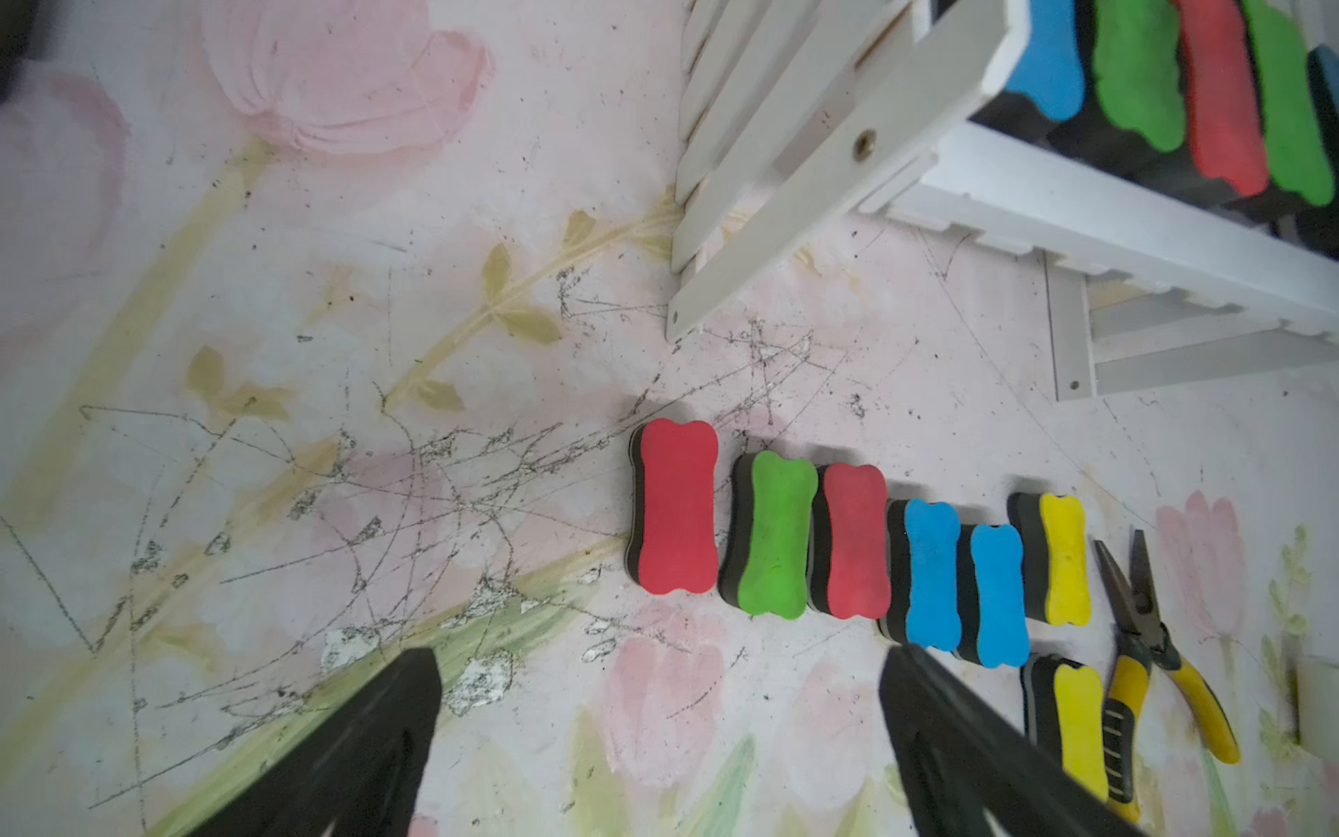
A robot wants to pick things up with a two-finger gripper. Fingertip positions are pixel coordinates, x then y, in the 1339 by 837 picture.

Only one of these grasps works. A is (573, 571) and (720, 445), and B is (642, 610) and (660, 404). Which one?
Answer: B

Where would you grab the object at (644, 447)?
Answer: [[608, 503], [720, 504]]

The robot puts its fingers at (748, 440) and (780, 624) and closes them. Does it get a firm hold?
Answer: Yes

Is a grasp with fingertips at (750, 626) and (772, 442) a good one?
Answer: Yes

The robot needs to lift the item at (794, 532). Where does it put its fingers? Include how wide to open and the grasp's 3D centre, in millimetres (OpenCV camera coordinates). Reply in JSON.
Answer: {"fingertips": [[759, 624], [764, 444]], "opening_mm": 83, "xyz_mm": [51, 58, 236]}

